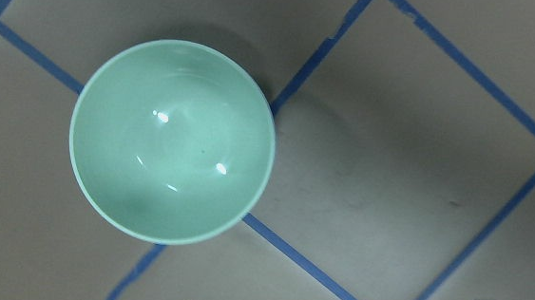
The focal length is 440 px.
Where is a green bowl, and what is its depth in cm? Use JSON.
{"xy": [171, 130], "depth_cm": 39.4}
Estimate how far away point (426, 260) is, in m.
0.439
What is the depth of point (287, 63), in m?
0.401
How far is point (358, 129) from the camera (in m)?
0.414
